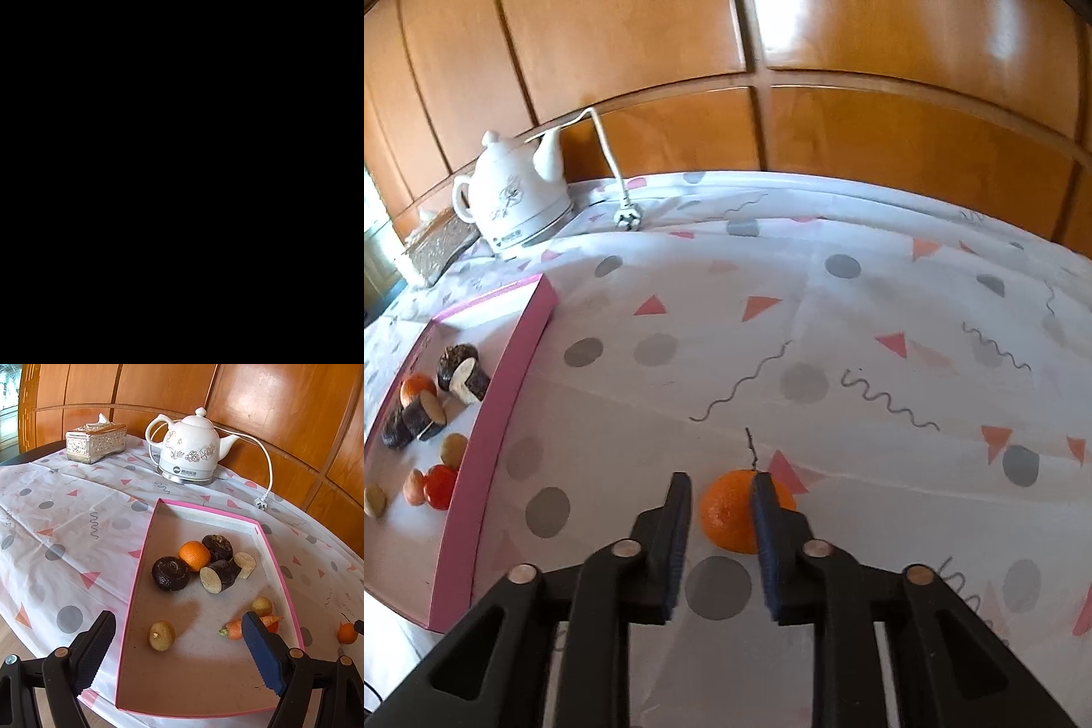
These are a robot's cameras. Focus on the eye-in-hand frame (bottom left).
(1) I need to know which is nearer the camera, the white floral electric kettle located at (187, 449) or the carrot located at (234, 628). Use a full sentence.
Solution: When the white floral electric kettle located at (187, 449) and the carrot located at (234, 628) are compared by distance to the camera, the closer is the carrot.
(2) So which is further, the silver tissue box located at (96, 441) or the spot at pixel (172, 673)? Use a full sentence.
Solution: Between the silver tissue box located at (96, 441) and the spot at pixel (172, 673), the more distant from the lens is the silver tissue box located at (96, 441).
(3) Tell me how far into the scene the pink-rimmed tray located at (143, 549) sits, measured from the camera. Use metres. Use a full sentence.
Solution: Looking through the camera, the pink-rimmed tray located at (143, 549) is about 0.221 m away.
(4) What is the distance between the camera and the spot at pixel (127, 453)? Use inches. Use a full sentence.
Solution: The spot at pixel (127, 453) lies at roughly 21.4 in from the camera.
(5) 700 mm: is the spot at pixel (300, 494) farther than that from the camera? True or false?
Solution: false
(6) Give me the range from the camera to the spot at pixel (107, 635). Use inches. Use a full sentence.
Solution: The depth of the spot at pixel (107, 635) is 3.7 in.
